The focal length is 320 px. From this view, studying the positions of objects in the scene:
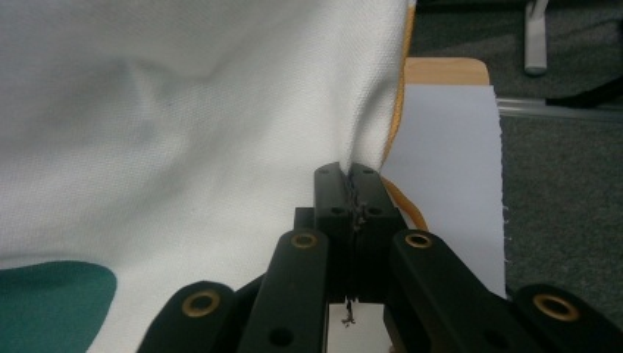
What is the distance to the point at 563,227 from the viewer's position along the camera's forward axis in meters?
0.830

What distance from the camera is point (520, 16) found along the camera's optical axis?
1.422 meters

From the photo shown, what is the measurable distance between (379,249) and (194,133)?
13.8 centimetres

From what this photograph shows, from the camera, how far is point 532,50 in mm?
1216

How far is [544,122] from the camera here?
104.3 cm

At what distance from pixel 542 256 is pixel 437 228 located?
76.2 centimetres

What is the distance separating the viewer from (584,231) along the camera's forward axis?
0.814 meters

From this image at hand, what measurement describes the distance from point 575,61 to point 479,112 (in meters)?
1.278

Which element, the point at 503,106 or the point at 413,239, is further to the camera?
the point at 503,106

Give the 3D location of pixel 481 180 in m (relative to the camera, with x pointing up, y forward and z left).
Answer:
(-0.004, 0.255, -0.137)

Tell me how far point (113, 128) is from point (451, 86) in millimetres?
303

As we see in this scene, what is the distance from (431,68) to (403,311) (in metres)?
0.368

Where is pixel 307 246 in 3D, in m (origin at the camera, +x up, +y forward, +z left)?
(-0.016, 0.071, 0.001)

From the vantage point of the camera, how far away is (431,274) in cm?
6.2

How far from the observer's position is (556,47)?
125.6 cm

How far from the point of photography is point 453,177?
0.262 meters

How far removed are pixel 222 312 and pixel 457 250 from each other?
0.209 metres

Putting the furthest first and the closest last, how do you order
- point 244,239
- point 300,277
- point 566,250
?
point 566,250, point 244,239, point 300,277

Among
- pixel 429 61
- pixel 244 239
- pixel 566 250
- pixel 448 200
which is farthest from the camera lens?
pixel 566 250

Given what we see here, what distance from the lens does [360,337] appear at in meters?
0.197

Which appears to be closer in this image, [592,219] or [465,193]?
[465,193]

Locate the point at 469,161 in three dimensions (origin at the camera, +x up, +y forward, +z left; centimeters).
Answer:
(1.2, 26.8, -13.3)

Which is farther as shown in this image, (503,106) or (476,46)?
(476,46)
